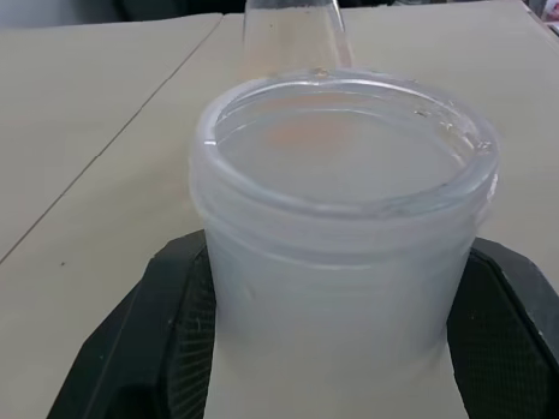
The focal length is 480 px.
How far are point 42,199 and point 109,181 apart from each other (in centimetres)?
4.5

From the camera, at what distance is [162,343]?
0.200 feet

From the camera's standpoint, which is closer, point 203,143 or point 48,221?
point 203,143

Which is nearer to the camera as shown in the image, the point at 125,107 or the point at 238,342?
the point at 238,342

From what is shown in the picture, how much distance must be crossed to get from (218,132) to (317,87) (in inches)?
1.08

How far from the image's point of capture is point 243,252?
0.237ft

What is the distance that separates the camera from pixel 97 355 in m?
0.062

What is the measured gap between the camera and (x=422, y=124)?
0.299 feet

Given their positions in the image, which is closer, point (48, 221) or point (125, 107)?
point (48, 221)

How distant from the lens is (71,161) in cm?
36.5

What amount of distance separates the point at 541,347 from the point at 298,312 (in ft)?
0.114

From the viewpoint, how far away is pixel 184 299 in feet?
0.222

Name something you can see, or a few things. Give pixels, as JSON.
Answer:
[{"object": "funnel", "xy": [331, 147]}]

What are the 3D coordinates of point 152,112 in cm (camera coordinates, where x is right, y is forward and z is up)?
(-11.3, 42.3, 8.6)

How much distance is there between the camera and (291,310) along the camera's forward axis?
0.076 m

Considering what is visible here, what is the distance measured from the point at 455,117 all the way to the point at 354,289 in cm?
4.2

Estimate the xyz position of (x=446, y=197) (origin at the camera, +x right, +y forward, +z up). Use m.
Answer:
(0.024, 0.066, 0.002)

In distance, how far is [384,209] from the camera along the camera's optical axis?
6.3 cm
